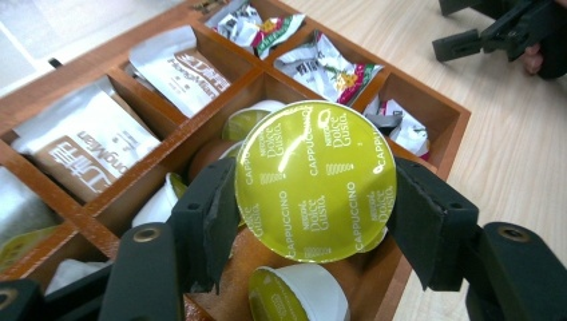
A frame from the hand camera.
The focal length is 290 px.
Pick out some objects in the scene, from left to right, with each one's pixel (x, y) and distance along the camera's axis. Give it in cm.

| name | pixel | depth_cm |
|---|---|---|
| white brown sachet | [86, 141] | 15.0 |
| white brown sachet | [170, 60] | 18.2 |
| wooden compartment box | [373, 282] | 14.7 |

